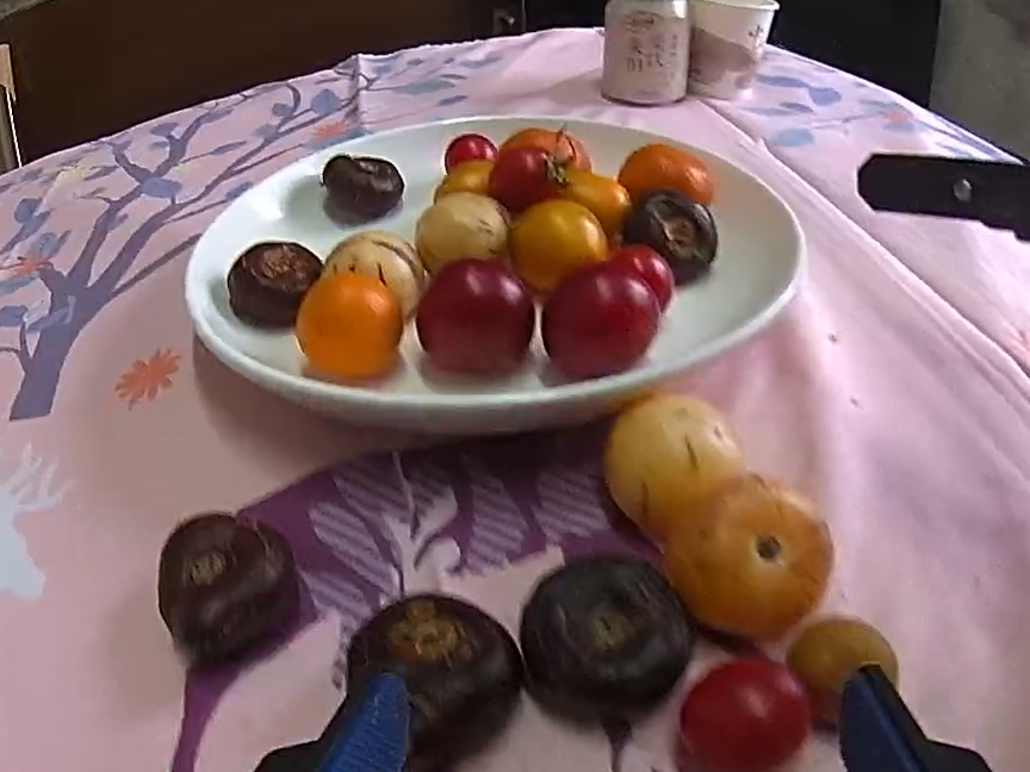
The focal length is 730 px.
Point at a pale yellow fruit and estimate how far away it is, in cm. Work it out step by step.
Position in the image: (668, 447)
Edges: (614, 500), (718, 412)
Size in pixels = √((718 − 614)² + (500 − 412)²) = 136 px
True size ≈ 3.9 cm
Depth = focal length × true size / size in pixels = 730 × 3.9 / 136 = 20.9 cm
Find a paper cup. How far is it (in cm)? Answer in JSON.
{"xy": [727, 23], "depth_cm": 46.3}
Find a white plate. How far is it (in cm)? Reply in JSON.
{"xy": [754, 275], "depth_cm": 28.9}
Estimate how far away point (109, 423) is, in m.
0.236
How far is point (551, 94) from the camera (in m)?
0.498
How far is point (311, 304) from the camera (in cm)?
22.4
